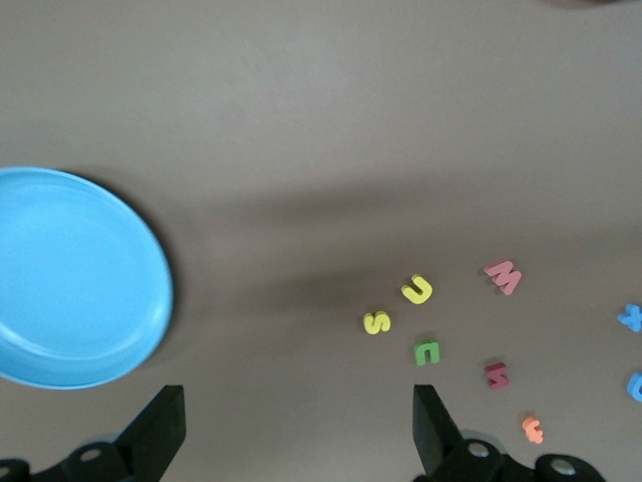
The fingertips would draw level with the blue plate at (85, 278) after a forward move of 18.1 centimeters.
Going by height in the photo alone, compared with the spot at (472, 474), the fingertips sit higher.
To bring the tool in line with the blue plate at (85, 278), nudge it left.
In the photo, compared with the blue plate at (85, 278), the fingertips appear lower.
